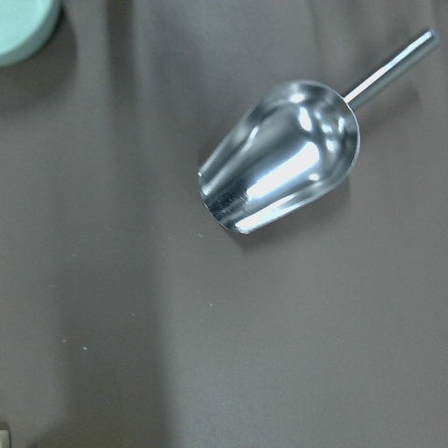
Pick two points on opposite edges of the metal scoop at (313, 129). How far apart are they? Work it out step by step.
Actual size ≈ 21.6 cm
Opposite edges: (216, 218), (408, 44)
Apparent size = √((408 - 216)² + (218 - 44)²) = 259 px
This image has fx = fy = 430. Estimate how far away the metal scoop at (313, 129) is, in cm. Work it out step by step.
Depth = focal length · actual size / apparent size = 430 · 21.6 / 259 = 35.9 cm
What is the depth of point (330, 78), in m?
0.408
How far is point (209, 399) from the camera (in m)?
0.382
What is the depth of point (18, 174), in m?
0.394
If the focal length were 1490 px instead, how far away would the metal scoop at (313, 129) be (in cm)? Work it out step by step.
Depth = focal length · actual size / apparent size = 1490 · 21.6 / 259 = 124.3 cm
